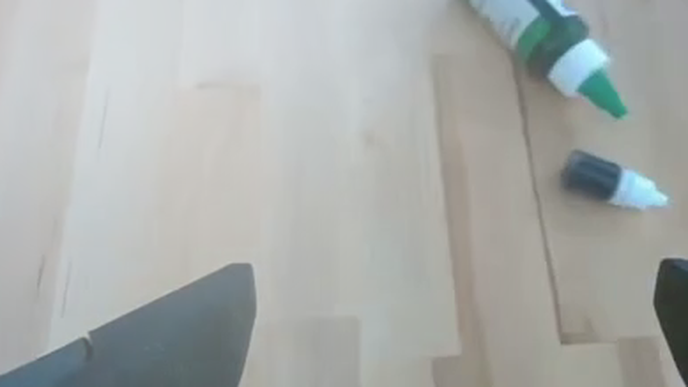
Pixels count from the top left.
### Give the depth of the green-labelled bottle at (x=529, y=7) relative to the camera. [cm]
Somewhere near 26.8 cm.

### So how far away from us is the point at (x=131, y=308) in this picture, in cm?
26.4 cm from the camera.

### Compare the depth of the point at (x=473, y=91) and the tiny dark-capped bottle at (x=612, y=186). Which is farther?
The point at (x=473, y=91) is the farther one.

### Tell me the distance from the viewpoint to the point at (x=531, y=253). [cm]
About 25.7 cm.

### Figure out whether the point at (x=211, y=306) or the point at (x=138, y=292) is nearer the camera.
The closer one is the point at (x=211, y=306).

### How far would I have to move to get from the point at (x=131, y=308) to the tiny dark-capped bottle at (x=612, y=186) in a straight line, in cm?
Around 22.2 cm.

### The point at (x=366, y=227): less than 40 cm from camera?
Yes

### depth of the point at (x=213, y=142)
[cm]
About 29.1 cm from the camera.

